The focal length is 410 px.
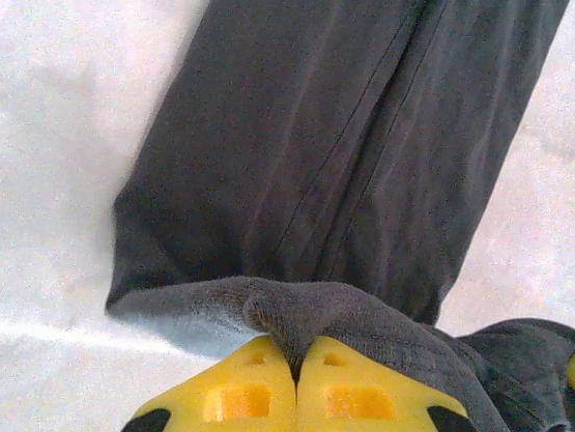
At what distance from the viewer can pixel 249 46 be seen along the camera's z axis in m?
0.19

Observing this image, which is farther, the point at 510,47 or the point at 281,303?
the point at 510,47

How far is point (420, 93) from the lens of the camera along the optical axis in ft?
0.81

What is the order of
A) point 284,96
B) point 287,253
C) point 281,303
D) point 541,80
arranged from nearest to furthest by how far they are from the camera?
1. point 281,303
2. point 284,96
3. point 287,253
4. point 541,80

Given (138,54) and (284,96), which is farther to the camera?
(284,96)

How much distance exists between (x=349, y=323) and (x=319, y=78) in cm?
14.5

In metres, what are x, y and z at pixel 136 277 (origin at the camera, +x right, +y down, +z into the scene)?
(-0.066, 0.027, 0.178)

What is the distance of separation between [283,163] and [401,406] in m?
0.16

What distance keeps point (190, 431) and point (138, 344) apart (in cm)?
15.5

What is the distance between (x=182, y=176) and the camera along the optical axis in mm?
183

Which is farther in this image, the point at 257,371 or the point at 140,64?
the point at 140,64

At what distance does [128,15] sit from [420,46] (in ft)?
0.53

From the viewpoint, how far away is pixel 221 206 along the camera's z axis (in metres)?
0.19

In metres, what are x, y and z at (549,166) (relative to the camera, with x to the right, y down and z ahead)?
(0.221, -0.042, 0.336)

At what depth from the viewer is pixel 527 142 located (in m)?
0.31

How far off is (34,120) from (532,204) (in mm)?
353

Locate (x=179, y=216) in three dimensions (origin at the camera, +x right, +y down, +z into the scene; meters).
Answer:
(-0.049, 0.000, 0.186)

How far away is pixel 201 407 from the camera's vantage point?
65 mm

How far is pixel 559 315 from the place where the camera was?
0.41 meters

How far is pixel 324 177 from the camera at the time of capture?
0.22 meters

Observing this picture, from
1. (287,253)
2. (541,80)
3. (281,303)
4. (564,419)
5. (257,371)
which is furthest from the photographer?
(541,80)

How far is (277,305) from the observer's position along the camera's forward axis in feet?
0.31

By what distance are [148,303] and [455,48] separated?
233mm
